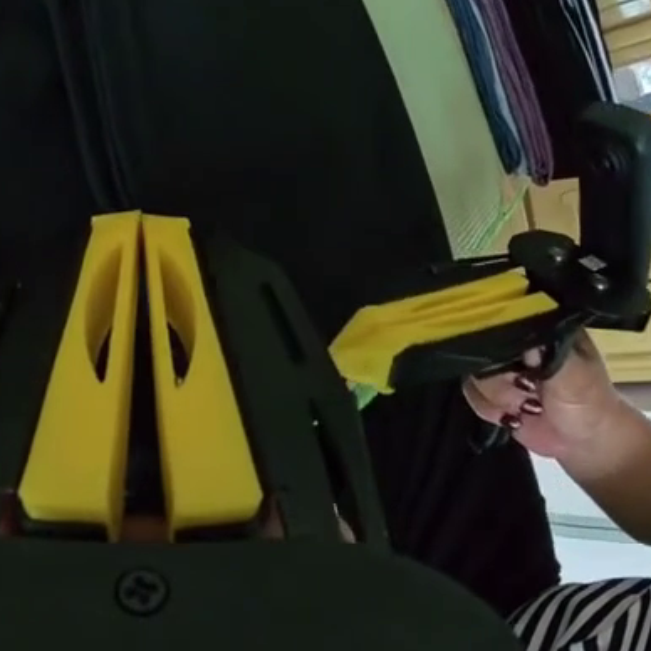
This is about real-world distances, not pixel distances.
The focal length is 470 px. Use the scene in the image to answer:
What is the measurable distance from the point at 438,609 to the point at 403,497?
1.389ft

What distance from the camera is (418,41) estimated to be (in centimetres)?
55.8

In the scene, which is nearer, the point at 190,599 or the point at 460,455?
the point at 190,599

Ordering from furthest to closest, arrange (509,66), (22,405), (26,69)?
(509,66) > (26,69) > (22,405)

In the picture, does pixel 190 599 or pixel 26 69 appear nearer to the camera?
pixel 190 599

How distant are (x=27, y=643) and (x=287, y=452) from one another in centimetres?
4.7

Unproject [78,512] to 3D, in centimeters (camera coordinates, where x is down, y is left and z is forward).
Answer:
(2.8, 3.3, 6.0)

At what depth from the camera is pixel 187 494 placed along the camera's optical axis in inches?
2.63

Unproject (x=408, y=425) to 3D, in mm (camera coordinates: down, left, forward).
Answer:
(97, -84, 476)

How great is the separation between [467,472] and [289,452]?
0.465m

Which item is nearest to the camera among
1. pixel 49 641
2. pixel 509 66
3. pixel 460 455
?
pixel 49 641

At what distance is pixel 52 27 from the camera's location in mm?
164

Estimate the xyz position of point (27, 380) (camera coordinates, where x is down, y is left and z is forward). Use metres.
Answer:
(0.011, 0.049, 0.069)

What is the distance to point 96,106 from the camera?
0.185m

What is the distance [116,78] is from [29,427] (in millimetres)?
190

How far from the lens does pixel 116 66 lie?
187mm

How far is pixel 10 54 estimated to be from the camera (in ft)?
0.493

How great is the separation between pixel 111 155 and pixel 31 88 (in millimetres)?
50

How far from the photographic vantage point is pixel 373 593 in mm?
59

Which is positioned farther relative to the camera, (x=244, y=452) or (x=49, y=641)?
(x=244, y=452)

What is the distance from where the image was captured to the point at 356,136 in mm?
346

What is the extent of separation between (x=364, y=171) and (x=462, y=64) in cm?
49.5

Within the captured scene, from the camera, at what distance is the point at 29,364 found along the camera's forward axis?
0.071 m
